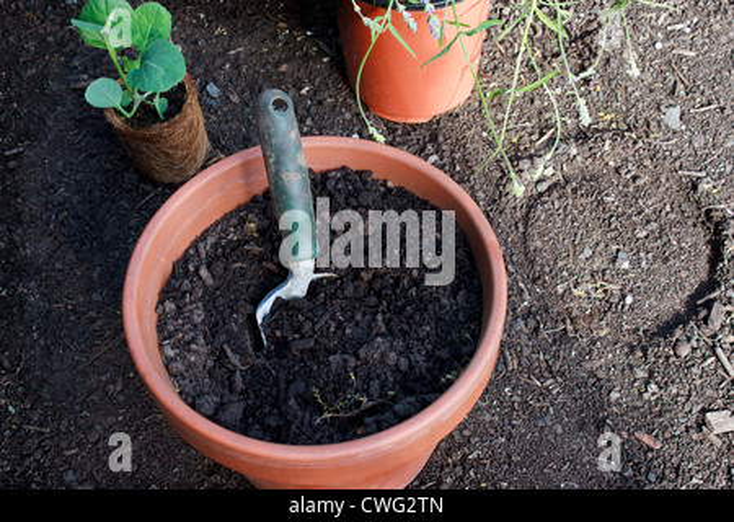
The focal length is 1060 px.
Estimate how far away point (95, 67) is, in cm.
113.9
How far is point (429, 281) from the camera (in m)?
0.910
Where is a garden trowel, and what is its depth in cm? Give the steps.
Position in the image: (287, 198)
Endpoints: (265, 345), (278, 90)
Span in the image = √((278 − 265)² + (345 − 90)²) = 255 px
True span ≈ 20.0 cm
Depth = focal length × true span ÷ span in the image = 1060 × 20.0 ÷ 255 = 83.1 cm
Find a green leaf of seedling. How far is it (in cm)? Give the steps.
Position in the image: (159, 69)
Endpoints: (134, 87), (180, 51)
Span in the image = √((180 − 134)² + (87 − 51)²) = 58 px
True span ≈ 5.1 cm
Depth = focal length × true span ÷ span in the image = 1060 × 5.1 ÷ 58 = 93.2 cm
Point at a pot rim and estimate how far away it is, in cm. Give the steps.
Position in the image: (335, 447)
Endpoints: (132, 356), (504, 300)
Span in the image = √((504 − 132)² + (356 − 300)²) = 376 px
True span ≈ 28.7 cm
Depth = focal length × true span ÷ span in the image = 1060 × 28.7 ÷ 376 = 80.9 cm
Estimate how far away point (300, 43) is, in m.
1.183
